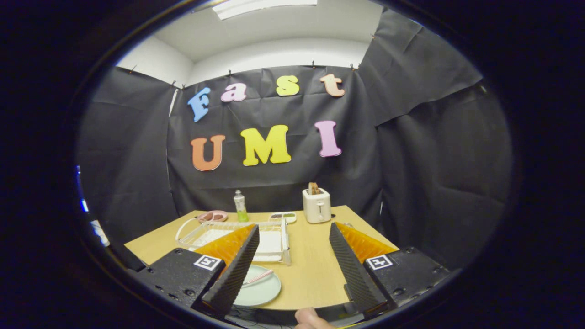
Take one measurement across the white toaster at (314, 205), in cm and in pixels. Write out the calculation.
Actual size ≈ 13.8 cm
Edges: (303, 206), (330, 204)
Apparent size = √((330 - 303)² + (206 - 204)²) = 27 px
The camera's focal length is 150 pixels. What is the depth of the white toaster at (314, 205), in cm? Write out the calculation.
Distance = focal length × actual size / apparent size = 150 × 13.8 / 27 = 76.7 cm
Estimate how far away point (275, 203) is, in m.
1.04
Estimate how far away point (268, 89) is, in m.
1.04
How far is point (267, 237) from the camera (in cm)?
56.5
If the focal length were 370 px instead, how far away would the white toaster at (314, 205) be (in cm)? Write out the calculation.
Distance = focal length × actual size / apparent size = 370 × 13.8 / 27 = 189.1 cm
